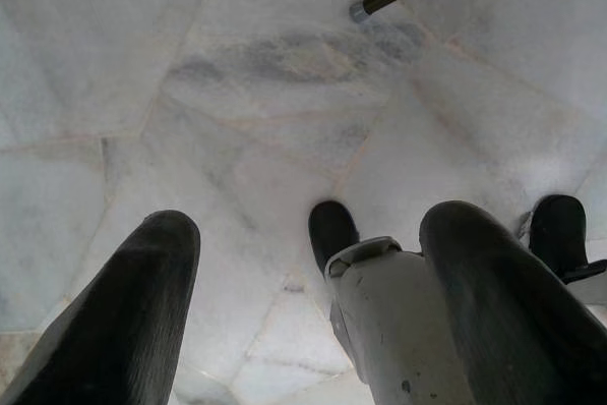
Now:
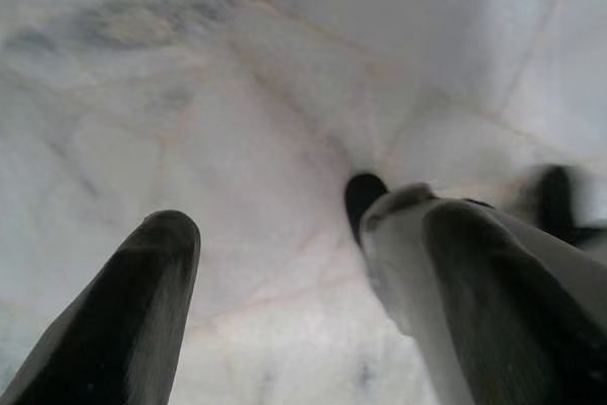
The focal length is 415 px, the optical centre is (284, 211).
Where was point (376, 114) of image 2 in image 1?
[561, 161]
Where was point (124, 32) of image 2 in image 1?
[300, 65]
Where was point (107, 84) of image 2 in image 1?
[277, 117]
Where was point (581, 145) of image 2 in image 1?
out of view
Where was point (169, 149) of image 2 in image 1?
[340, 186]
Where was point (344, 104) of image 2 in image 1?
[527, 149]
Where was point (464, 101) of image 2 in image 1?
out of view
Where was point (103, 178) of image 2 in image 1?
[265, 213]
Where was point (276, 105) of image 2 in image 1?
[457, 147]
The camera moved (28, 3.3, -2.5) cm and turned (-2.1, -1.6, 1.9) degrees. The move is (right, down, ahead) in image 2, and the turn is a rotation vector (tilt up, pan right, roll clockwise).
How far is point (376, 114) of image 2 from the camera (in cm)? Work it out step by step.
Match in image 1: (561, 161)
Lens distortion: small
With the camera's turn undone = (561, 161) rotated by (2.1, 1.6, -1.9) degrees = (578, 135)
Parallax in x = 578 − 376 = 202 px
Pixels from centre = 578 − 284 = 294 px
Depth = (focal length × move right − pixels from centre × move ahead) / parallax = (415 × 28 − 294 × (-2.5)) / 202 = (11620 − (-735)) / 202 = 12355 / 202 = 61.2 cm
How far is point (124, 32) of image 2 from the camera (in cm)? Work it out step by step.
Match in image 1: (300, 65)
Lens distortion: small
With the camera's turn undone = (300, 65) rotated by (2.1, 1.6, -1.9) degrees = (307, 47)
Parallax in x = 307 − 124 = 183 px
Pixels from centre = 307 − 284 = 23 px
Depth = (focal length × move right − pixels from centre × move ahead) / parallax = (415 × 28 − 23 × (-2.5)) / 183 = (11620 − (-57.5)) / 183 = 11677.5 / 183 = 63.8 cm
